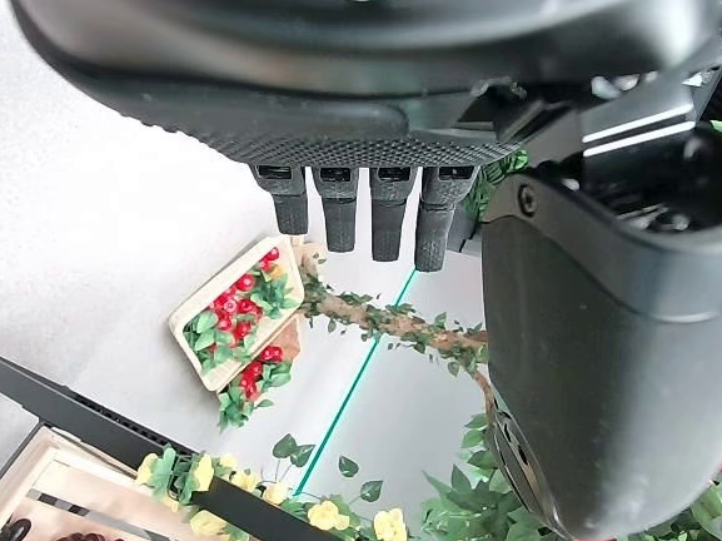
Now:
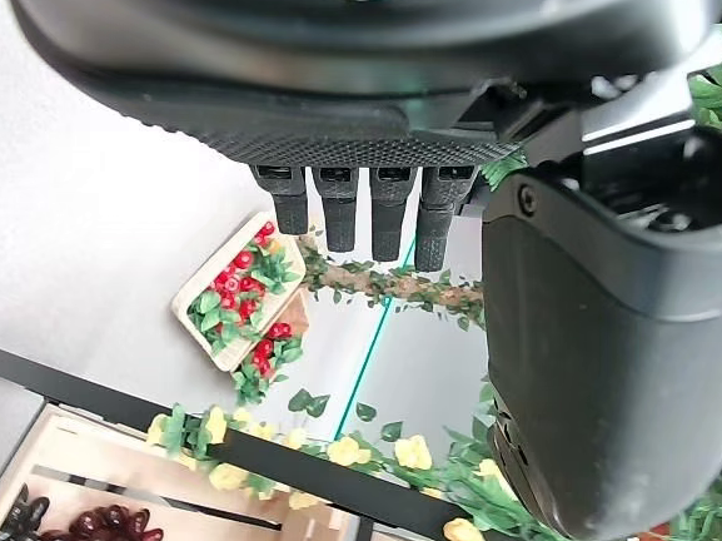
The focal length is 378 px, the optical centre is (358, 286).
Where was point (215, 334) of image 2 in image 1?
[208, 354]
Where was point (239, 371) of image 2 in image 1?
[225, 392]
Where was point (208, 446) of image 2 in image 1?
[193, 493]
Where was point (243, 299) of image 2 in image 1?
[239, 321]
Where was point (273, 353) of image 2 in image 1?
[261, 376]
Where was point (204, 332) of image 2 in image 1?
[197, 351]
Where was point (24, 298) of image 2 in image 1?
[28, 306]
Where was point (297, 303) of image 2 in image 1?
[291, 328]
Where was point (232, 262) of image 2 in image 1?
[233, 284]
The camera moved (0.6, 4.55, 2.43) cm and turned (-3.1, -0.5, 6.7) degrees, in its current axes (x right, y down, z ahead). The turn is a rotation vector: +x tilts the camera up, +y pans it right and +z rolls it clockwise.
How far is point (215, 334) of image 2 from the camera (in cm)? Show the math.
Same point in image 1: (208, 354)
Lens distortion: small
With the camera's turn undone = (208, 354) rotated by (3.1, 0.5, -6.7) degrees = (221, 349)
Parallax in y = 349 − 334 = 15 px
Pixels from centre = 349 − 286 = 63 px
Depth = (focal length × move down − pixels from centre × move ahead) / parallax = (378 × 4.55 − 63 × 2.43) / 15 = (1719.9 − 153.09) / 15 = 1566.81 / 15 = 104.5 cm
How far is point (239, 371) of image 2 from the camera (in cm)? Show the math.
Same point in image 1: (225, 392)
Lens distortion: small
With the camera's turn undone = (225, 392) rotated by (3.1, 0.5, -6.7) degrees = (242, 384)
Parallax in y = 384 − 371 = 13 px
Pixels from centre = 384 − 286 = 98 px
Depth = (focal length × move down − pixels from centre × move ahead) / parallax = (378 × 4.55 − 98 × 2.43) / 13 = (1719.9 − 238.14) / 13 = 1481.76 / 13 = 114.0 cm
